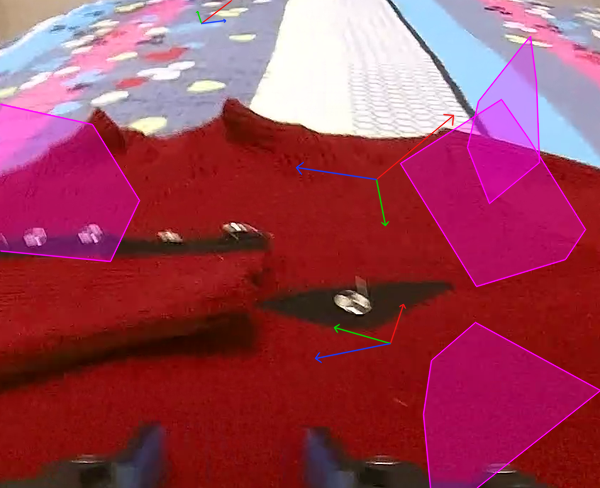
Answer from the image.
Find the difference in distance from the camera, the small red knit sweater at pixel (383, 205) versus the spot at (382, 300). 0.061 m
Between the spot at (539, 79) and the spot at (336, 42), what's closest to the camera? the spot at (539, 79)
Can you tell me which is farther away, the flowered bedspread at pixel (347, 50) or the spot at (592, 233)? the flowered bedspread at pixel (347, 50)
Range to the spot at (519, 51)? 0.693 m
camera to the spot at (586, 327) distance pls 0.195 m
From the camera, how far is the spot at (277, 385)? 0.181 m
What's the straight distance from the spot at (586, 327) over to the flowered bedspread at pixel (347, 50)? 0.529 m
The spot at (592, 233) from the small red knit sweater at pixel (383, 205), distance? 0.118 m
